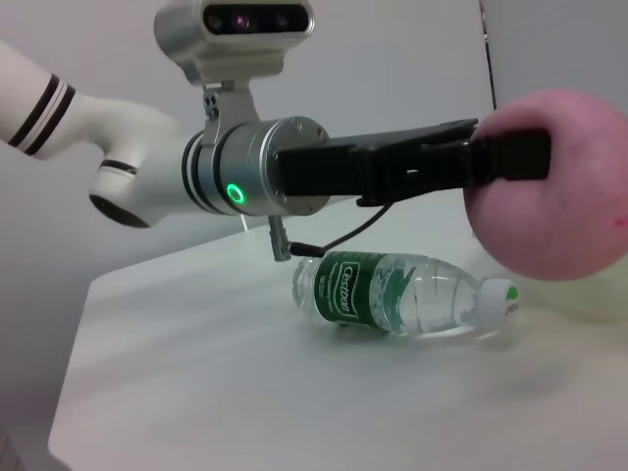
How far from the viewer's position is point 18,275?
801 mm

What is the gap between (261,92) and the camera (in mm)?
812

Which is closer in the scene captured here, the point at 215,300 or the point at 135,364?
the point at 135,364

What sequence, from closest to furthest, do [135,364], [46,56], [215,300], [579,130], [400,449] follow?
1. [579,130]
2. [400,449]
3. [135,364]
4. [215,300]
5. [46,56]

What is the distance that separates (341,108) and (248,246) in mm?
243

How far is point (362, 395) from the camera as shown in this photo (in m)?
0.397

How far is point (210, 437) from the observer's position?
1.292 feet

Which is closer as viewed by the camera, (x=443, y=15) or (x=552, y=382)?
(x=552, y=382)

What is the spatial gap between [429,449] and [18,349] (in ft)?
2.262

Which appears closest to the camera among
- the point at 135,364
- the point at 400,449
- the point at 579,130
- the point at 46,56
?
the point at 579,130

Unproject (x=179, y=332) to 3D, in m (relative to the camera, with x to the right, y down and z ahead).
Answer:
(-0.133, 0.090, 0.562)

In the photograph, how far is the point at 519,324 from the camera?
0.437 metres

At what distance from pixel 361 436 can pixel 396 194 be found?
156mm

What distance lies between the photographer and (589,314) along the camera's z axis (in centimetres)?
42.4

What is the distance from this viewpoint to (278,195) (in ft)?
1.121

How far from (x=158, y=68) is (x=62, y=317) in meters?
0.366

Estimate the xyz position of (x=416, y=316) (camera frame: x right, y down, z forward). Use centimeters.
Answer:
(7.0, 5.8, 43.3)

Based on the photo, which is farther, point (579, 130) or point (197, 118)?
point (197, 118)

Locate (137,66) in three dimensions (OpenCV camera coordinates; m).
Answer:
(-0.234, -0.219, 0.766)

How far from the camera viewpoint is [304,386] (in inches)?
16.73

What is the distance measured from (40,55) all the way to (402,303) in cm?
57.4

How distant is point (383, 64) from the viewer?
838 millimetres

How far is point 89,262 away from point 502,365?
0.612m
